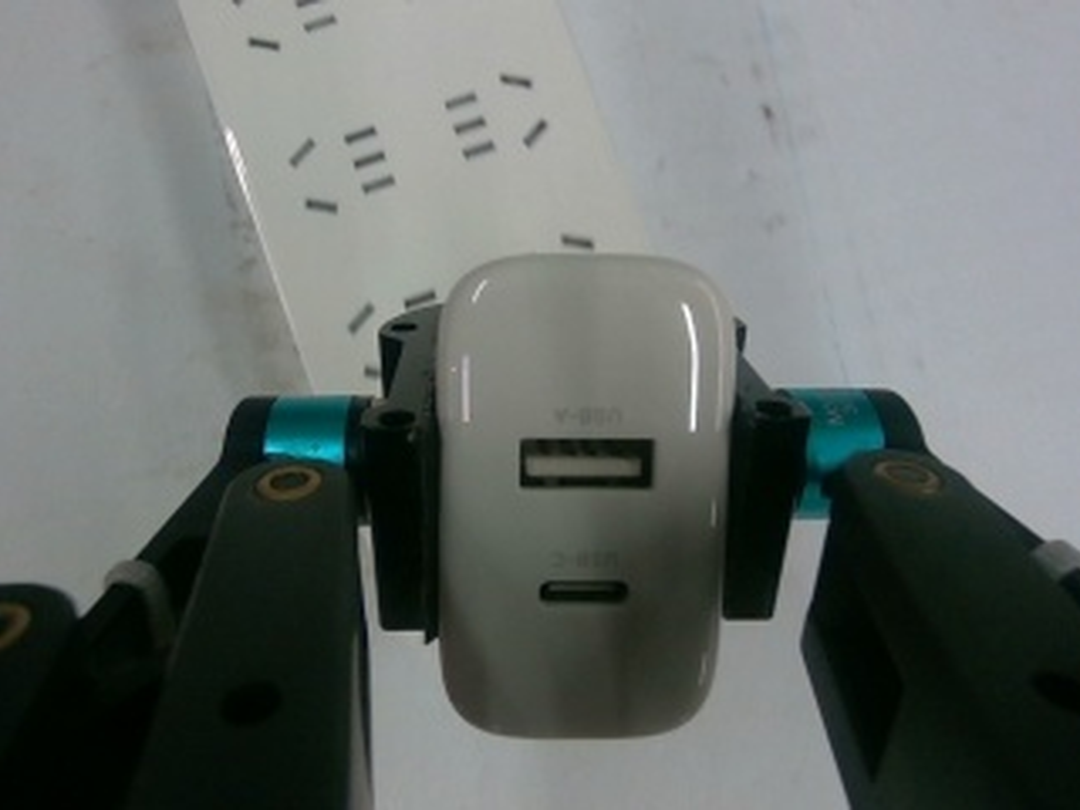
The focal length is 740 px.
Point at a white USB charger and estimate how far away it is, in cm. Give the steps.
Pixel: (582, 491)
Opposite edges: (587, 254), (587, 737)
Size in pixels = 737 - 254 = 483 px
True size ≈ 6.2 cm
Depth = focal length × true size / size in pixels = 740 × 6.2 / 483 = 9.5 cm
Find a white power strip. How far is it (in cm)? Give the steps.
Pixel: (362, 116)
Opposite edges: (246, 207), (589, 84)
Size in pixels = √((589 - 246)² + (207 - 84)²) = 364 px
True size ≈ 8.7 cm
Depth = focal length × true size / size in pixels = 740 × 8.7 / 364 = 17.7 cm
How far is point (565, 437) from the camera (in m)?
0.09
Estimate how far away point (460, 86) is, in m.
0.17
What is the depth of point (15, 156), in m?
0.20
